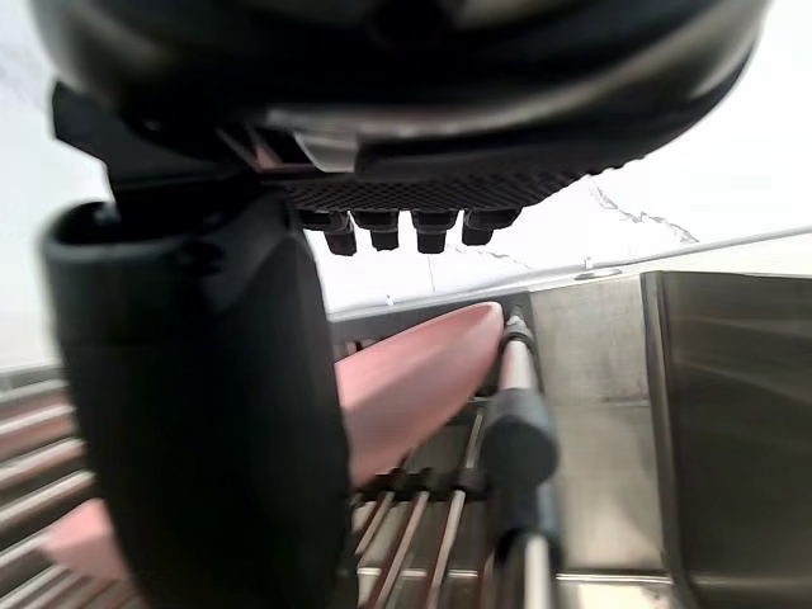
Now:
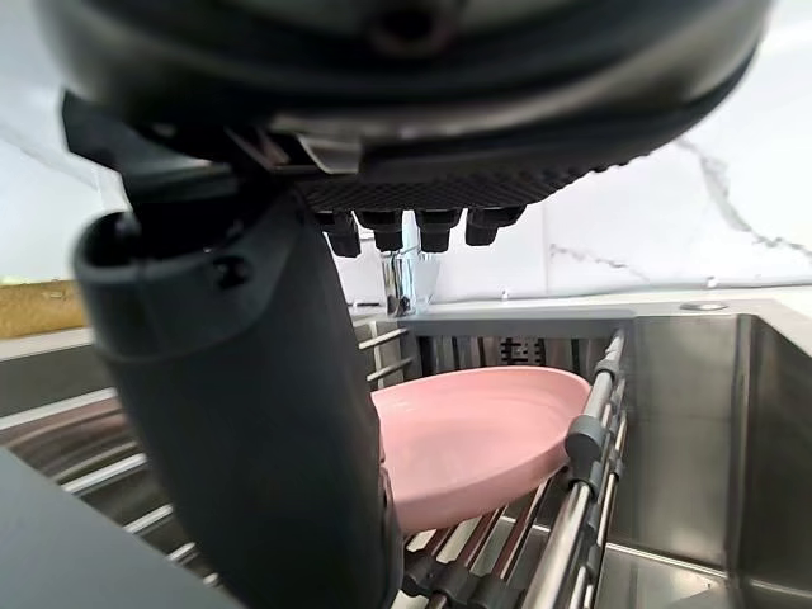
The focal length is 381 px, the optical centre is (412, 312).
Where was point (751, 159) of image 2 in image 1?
hidden
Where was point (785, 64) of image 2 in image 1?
hidden
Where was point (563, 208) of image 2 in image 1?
hidden
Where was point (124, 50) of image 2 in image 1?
on the gripper
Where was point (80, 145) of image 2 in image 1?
on the gripper
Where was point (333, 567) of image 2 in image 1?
on the gripper
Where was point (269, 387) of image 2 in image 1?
on the gripper
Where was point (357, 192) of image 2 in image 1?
on the gripper
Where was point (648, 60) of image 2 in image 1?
on the gripper
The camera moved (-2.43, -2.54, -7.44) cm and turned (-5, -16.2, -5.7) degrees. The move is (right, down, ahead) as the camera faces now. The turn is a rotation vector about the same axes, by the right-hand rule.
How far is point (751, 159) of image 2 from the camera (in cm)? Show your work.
Match in image 1: hidden, so can't triangulate
Depth ≈ 34.4 cm
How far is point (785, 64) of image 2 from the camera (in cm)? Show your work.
Match in image 1: hidden, so can't triangulate
Depth ≈ 32.1 cm
